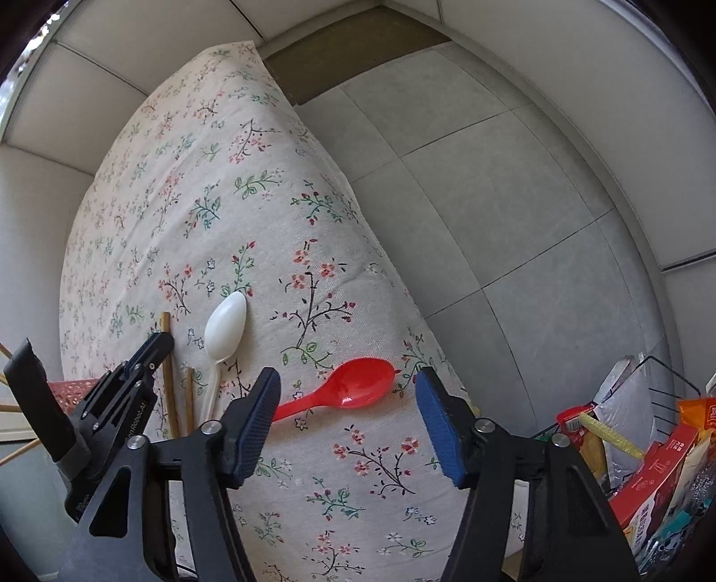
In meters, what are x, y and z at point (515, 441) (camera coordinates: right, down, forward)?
(0.053, 0.044, 0.068)

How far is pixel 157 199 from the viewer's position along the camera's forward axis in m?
0.243

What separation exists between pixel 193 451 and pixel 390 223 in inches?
19.01

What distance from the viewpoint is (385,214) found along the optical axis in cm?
49.3

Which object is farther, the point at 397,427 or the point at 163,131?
the point at 163,131

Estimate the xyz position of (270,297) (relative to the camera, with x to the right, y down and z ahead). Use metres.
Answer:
(-0.053, -0.003, 0.179)

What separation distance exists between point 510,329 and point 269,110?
47.2 cm

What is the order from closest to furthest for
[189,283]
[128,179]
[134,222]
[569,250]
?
[189,283], [134,222], [128,179], [569,250]

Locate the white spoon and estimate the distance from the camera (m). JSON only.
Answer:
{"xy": [223, 324], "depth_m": 0.177}

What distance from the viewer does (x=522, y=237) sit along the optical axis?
1.358 feet

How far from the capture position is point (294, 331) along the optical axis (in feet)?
0.565

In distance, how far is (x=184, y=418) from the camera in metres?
0.205

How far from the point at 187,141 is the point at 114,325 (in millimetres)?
245

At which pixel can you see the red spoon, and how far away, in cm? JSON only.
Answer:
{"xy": [359, 387], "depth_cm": 15.0}

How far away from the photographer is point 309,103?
22.67 inches

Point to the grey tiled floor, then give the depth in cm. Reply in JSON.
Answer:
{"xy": [469, 201], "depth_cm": 44.7}

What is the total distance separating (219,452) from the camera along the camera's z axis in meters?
0.066

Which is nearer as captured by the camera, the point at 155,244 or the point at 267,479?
the point at 267,479

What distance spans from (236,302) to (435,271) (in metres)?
0.364

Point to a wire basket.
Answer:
(662, 385)

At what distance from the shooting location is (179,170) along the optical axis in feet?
0.766
